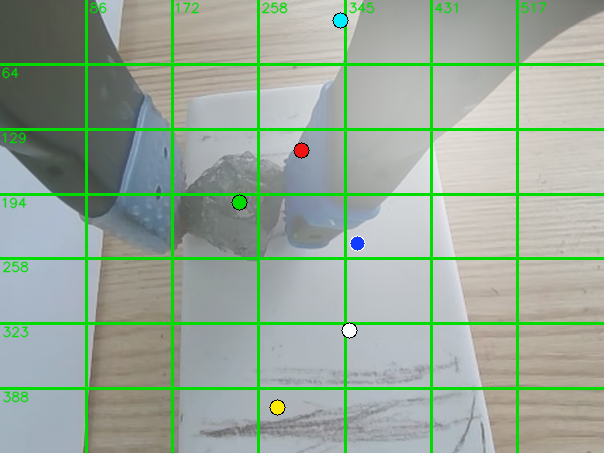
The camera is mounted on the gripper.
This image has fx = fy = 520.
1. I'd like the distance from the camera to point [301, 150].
127 millimetres
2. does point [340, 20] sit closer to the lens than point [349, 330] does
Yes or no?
No
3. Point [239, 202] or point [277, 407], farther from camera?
Point [239, 202]
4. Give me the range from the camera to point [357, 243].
116 millimetres
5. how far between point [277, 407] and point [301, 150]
60 millimetres
